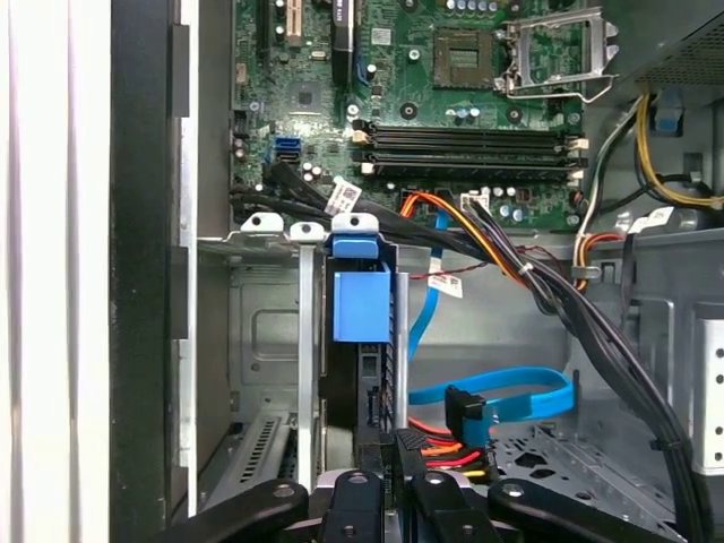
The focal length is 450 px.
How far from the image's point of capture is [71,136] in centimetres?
31.6

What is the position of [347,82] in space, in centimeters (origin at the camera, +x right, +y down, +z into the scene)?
(-0.7, -12.1, 27.7)

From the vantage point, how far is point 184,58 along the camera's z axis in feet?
0.500

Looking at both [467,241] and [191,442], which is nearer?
[191,442]

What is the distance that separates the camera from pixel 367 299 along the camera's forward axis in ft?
0.550

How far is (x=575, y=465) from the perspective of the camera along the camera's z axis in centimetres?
26.7

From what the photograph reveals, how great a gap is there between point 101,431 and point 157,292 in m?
0.233

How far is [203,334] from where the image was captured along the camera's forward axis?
0.812 feet

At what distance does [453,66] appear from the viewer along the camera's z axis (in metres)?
0.310

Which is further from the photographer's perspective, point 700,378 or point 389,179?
point 389,179

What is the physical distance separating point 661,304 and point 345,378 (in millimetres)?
183

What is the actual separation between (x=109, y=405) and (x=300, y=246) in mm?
84

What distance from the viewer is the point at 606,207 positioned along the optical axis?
32.6 centimetres

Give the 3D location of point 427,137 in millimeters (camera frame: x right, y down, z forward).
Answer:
(46, -94, 303)

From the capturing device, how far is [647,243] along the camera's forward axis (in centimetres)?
24.4

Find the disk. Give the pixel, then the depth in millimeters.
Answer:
(359, 304), 167 millimeters

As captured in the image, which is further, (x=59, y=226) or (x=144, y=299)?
(x=59, y=226)

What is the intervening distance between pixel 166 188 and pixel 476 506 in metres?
0.132
